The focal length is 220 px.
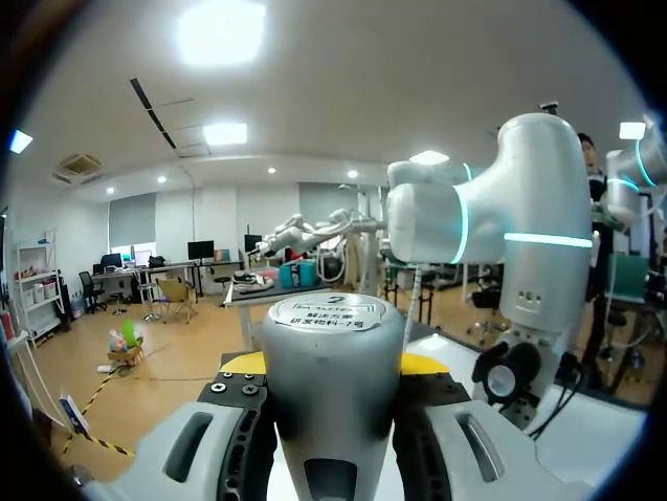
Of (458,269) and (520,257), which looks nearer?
(520,257)

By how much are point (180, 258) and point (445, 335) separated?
16.887ft

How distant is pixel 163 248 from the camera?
3.934m

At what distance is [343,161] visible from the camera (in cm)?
403.7

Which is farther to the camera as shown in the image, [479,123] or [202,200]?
[202,200]

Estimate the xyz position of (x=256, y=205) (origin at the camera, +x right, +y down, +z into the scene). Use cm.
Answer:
(-175.5, -101.6, 475.1)

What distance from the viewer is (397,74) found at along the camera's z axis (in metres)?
1.598

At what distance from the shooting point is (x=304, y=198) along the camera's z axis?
16.726 feet

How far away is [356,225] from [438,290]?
2.766m

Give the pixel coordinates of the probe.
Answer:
(330, 409)

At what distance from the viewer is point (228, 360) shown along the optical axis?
1.725 ft

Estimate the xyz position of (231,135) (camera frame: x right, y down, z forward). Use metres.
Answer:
(-1.420, -1.611, 2.567)

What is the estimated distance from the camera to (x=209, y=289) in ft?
13.981

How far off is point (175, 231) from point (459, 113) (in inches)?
222.35

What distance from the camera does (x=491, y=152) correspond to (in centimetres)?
305.9

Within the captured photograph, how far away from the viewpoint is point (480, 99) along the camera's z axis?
1.681 m

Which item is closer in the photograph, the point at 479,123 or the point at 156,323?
the point at 479,123

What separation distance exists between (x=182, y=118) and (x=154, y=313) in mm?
3114
